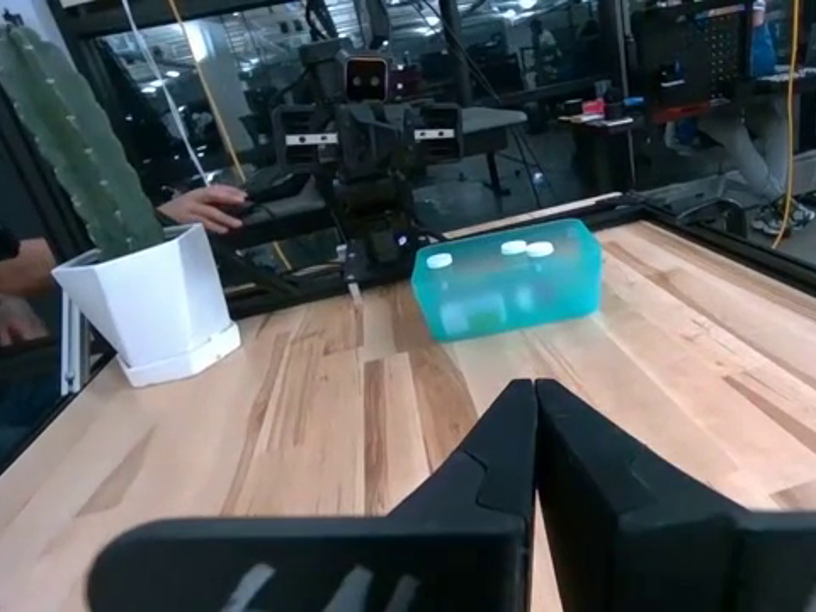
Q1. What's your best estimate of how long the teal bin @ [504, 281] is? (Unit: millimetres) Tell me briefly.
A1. 174mm end to end.

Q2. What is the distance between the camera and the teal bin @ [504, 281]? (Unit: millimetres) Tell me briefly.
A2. About 510mm from the camera.

